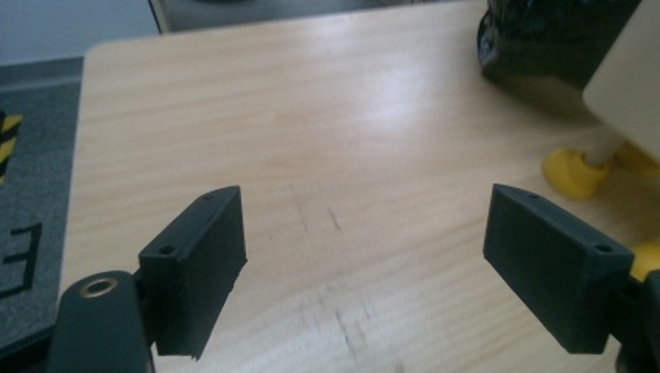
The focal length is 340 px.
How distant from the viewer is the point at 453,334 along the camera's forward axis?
19.2 cm

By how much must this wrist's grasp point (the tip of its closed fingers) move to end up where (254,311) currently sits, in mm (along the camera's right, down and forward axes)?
(-53, 64, 79)

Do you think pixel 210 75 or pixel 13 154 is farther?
pixel 13 154

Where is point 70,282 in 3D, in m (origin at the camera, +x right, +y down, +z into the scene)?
(-0.152, 0.056, 0.196)

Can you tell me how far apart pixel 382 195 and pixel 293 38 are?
244 mm

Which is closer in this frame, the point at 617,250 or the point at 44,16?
the point at 617,250

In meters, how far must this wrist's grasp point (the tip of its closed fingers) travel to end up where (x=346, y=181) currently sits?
0.15

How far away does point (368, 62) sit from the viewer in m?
0.37

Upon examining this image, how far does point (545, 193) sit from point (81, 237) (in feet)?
1.10

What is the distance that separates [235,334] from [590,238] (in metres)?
0.17

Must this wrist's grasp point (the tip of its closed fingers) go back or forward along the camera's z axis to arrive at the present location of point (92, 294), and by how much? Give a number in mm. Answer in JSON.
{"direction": "back", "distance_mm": 53}

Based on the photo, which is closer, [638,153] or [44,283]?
[638,153]

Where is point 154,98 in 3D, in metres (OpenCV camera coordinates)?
(-0.162, -0.081, 0.309)

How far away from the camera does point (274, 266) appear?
212 mm

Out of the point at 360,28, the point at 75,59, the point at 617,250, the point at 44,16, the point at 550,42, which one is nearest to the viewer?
the point at 617,250

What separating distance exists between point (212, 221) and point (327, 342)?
5.26 inches

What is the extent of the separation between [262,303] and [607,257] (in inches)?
6.69

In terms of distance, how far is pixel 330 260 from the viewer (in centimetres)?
21.7

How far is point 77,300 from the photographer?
0.06 meters

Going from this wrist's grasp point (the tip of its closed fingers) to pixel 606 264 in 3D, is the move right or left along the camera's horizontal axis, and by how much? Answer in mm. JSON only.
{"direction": "right", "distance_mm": 45}

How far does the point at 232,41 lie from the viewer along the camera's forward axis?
38.3 centimetres

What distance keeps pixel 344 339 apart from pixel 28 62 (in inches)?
61.25

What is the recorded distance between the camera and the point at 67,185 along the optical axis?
3.177ft

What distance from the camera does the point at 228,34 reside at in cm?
39.1

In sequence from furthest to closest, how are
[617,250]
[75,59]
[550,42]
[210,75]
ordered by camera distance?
[75,59]
[210,75]
[550,42]
[617,250]

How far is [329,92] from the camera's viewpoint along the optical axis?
1.089 ft

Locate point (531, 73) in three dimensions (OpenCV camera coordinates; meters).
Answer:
(0.185, -0.104, 0.309)
